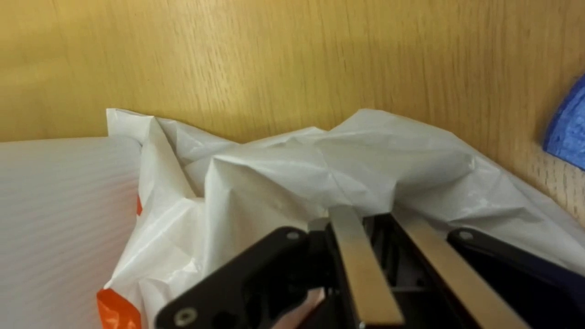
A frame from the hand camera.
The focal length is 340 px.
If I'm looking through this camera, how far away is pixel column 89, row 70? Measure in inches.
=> The depth at pixel column 89, row 70 is 11.2 inches.
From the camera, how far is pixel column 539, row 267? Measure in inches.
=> In this image, the depth of pixel column 539, row 267 is roughly 3.6 inches.
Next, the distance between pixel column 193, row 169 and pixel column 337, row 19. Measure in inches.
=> Going straight from pixel column 193, row 169 to pixel column 337, row 19 covers 5.5 inches.
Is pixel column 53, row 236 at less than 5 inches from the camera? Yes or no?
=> No
